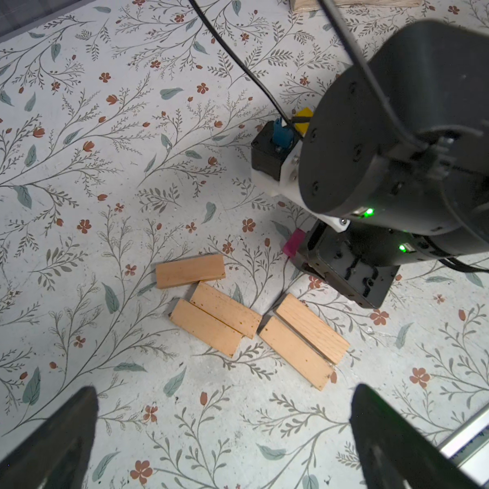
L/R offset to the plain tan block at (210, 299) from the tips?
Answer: Left by 1.2 centimeters.
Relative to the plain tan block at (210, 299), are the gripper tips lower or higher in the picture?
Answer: Lower.
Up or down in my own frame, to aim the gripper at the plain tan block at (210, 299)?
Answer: Down.
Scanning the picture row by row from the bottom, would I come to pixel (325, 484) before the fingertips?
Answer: Yes.
